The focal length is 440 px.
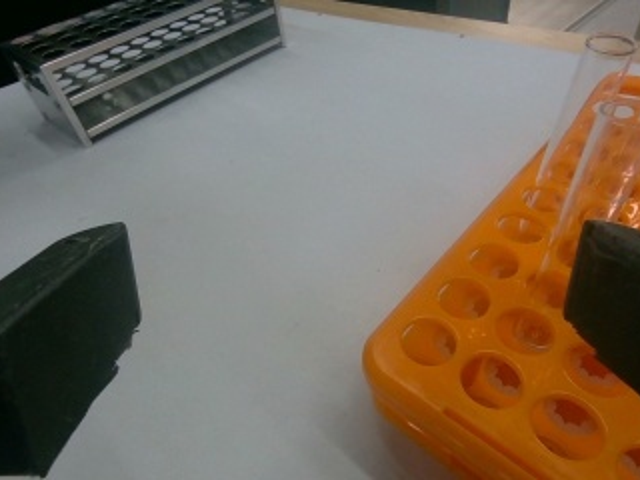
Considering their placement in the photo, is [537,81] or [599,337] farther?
[537,81]

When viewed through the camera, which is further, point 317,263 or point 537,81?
point 537,81

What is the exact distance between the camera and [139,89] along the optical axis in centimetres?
39.4

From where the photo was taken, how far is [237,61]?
451 millimetres

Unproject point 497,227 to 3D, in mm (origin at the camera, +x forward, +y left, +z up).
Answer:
(178, -73, 5)

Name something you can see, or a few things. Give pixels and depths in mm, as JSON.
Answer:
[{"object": "metal rack", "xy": [145, 61], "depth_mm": 390}, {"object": "orange rack", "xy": [537, 369], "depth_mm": 133}]

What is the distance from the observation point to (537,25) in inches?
86.33

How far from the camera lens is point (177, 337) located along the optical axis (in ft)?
0.721

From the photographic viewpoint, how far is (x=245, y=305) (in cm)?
23.0

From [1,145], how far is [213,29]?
0.227m

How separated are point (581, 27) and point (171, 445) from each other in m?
2.597

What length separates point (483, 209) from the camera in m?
0.258

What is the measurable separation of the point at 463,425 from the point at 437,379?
1.5cm

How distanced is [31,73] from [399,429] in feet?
1.291

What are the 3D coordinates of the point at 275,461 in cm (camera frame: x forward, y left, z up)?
(17.1, 1.8, -8.7)

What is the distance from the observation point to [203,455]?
176 millimetres

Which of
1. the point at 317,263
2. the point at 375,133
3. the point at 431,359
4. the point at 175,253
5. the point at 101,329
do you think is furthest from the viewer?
the point at 375,133

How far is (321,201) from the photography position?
0.930 feet
